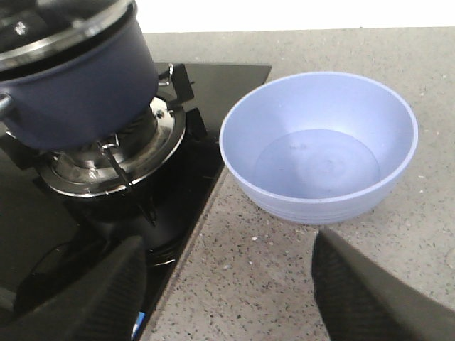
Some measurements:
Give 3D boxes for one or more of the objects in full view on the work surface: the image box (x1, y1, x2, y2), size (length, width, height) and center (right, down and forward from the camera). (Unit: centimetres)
1. light blue bowl: [220, 72, 418, 224], [14.1, 14.0, 7.4], [7.3, -0.9, 29.5] cm

